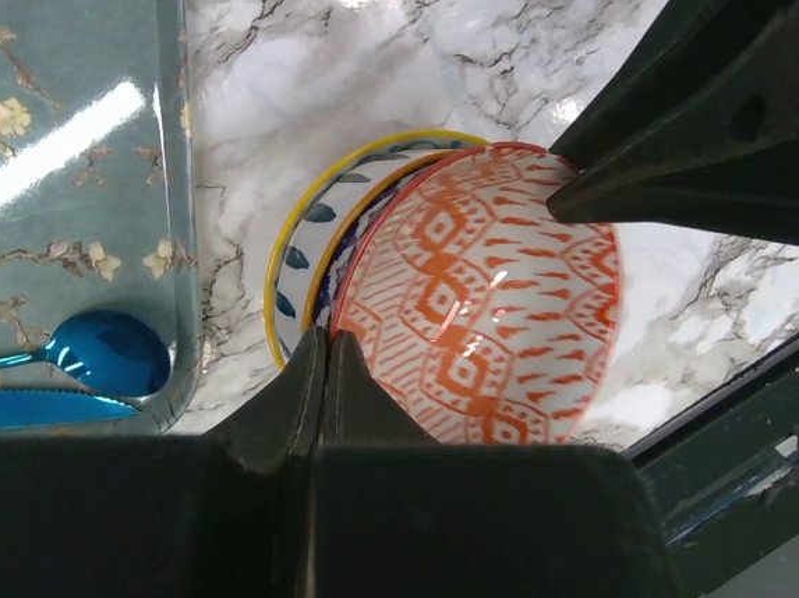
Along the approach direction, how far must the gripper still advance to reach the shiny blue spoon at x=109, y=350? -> 1.2 in.
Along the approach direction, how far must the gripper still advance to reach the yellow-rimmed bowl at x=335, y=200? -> 1.8 in.
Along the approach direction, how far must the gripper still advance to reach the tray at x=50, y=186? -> 3.2 in.
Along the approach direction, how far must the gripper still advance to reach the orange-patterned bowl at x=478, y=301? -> 1.7 in.
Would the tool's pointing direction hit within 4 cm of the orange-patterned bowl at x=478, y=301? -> No.
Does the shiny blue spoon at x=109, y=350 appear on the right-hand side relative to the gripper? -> No.
